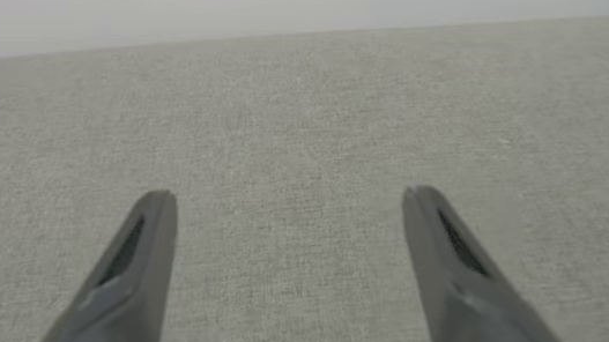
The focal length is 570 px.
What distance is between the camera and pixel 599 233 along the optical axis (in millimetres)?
233

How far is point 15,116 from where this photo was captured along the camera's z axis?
33.6 centimetres

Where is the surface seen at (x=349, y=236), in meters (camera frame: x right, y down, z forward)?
(0.018, 0.026, 0.239)

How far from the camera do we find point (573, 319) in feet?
0.673

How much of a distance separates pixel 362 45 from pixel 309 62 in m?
0.045

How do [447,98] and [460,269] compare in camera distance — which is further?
[447,98]

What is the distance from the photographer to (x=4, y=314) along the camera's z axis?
0.723ft

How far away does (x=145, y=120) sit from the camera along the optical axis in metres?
0.318

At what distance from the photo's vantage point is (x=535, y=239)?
232mm

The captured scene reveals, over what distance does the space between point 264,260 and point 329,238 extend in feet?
0.094

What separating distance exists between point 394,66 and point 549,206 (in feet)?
0.472

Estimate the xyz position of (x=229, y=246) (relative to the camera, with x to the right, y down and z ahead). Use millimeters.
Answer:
(-31, 30, 239)

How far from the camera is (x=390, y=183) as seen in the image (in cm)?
26.3

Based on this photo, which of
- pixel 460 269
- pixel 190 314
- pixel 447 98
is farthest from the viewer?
pixel 447 98

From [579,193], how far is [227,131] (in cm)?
17.2

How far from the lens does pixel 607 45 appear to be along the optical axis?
0.366 m

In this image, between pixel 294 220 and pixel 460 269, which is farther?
pixel 294 220

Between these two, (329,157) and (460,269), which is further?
(329,157)

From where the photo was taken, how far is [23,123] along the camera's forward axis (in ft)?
1.075

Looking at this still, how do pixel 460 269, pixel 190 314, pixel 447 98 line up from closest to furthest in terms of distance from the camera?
pixel 460 269, pixel 190 314, pixel 447 98

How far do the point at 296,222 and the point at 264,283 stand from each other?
3.4 cm

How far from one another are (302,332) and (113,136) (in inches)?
6.41

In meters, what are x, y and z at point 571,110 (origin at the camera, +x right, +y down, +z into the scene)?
(0.140, -0.032, 0.300)
